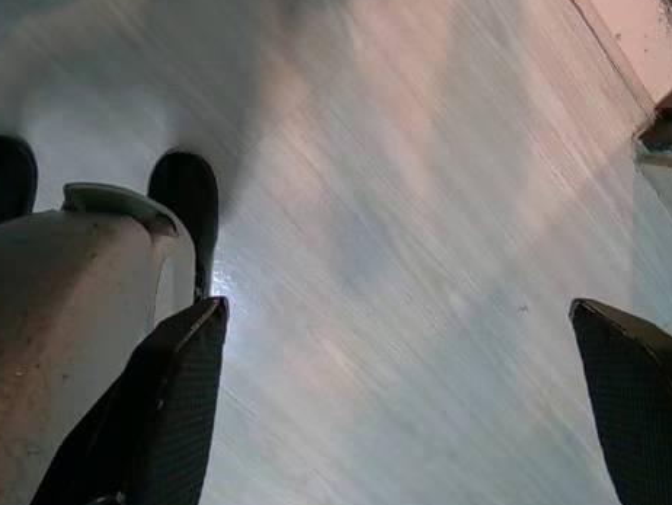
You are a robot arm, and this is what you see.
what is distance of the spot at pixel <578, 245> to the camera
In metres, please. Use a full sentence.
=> From the lens, the spot at pixel <578, 245> is about 0.697 metres away.
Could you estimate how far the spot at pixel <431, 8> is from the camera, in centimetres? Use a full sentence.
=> Seen from the camera, the spot at pixel <431, 8> lies at a depth of 59.5 centimetres.
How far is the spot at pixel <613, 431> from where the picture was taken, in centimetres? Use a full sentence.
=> The distance between the lens and the spot at pixel <613, 431> is 9.7 centimetres.
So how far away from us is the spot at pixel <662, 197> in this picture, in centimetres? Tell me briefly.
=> The depth of the spot at pixel <662, 197> is 69.4 centimetres.
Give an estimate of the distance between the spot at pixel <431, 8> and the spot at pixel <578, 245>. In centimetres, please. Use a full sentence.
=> The distance from the spot at pixel <431, 8> to the spot at pixel <578, 245> is 32.6 centimetres.
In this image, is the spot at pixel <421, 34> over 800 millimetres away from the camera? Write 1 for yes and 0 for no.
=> 0
